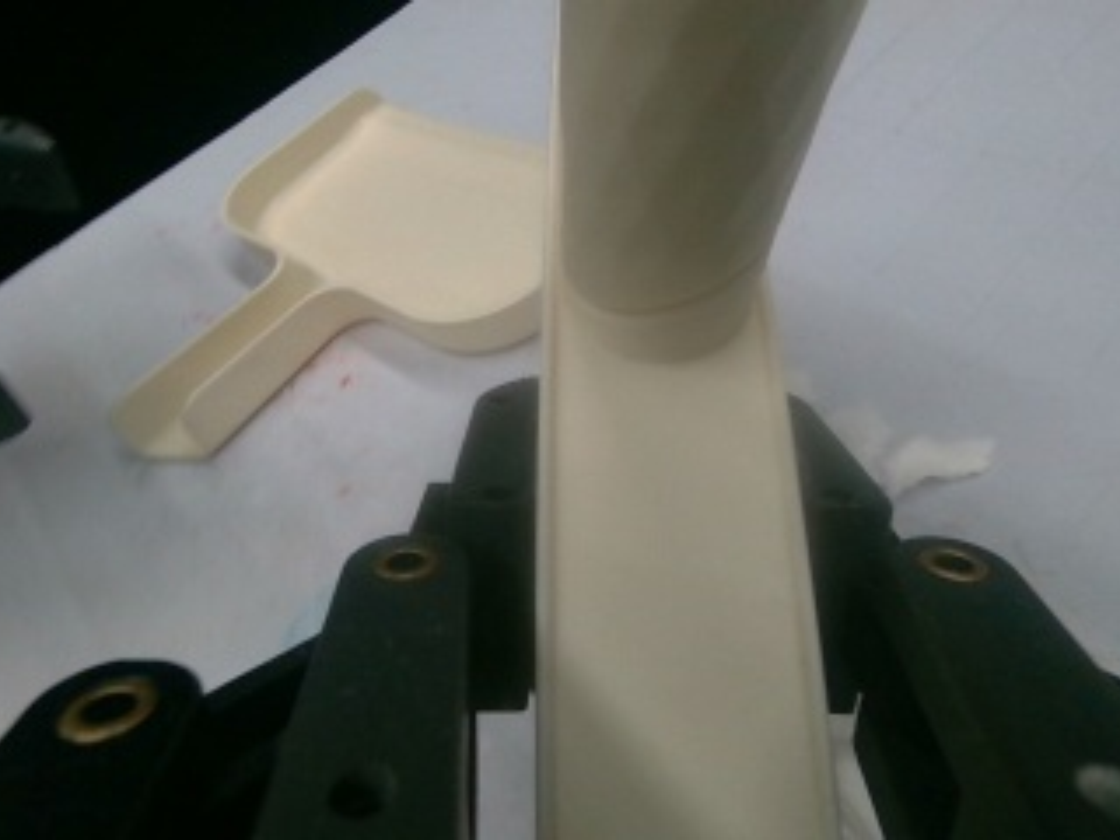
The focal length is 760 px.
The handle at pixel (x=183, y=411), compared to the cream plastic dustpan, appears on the left side in the image.
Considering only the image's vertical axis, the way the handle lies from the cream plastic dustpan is down.
